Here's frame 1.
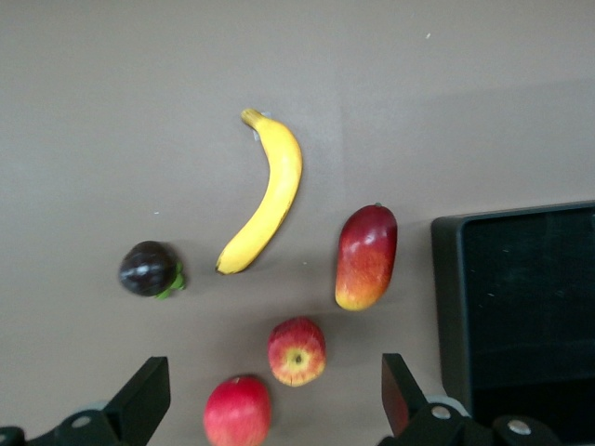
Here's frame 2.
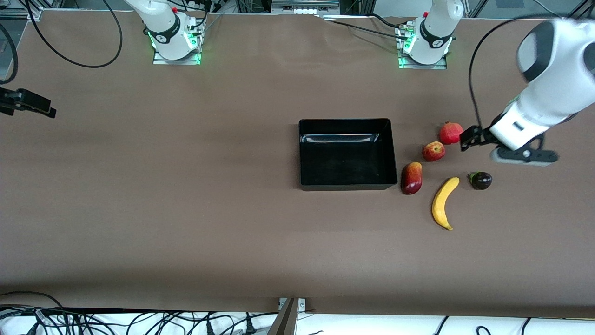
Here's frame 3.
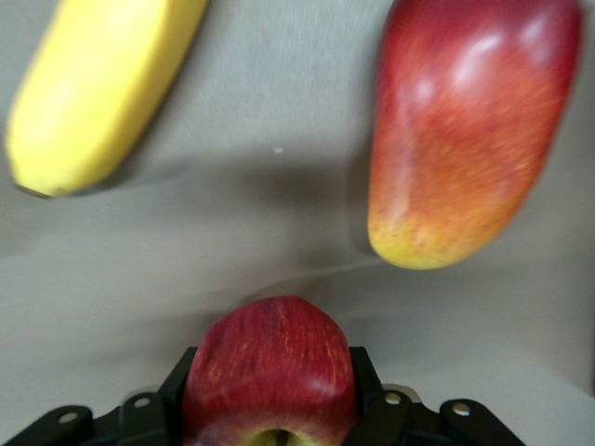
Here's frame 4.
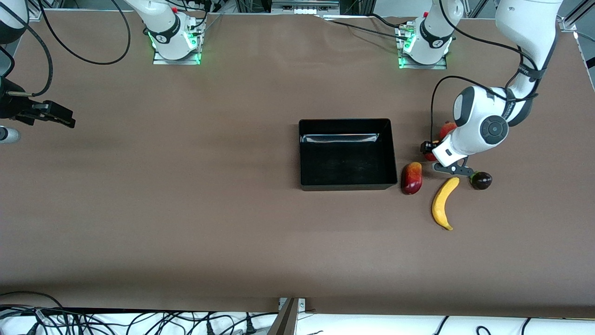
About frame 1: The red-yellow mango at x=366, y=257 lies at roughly thirty-eight centimetres from the camera.
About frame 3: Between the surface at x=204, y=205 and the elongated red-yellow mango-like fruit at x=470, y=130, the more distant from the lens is the surface at x=204, y=205.
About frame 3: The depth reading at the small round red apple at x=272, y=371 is eleven centimetres.
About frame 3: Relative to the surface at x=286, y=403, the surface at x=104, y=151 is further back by two centimetres.
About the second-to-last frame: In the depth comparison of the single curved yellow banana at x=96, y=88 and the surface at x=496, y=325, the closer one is the single curved yellow banana at x=96, y=88.
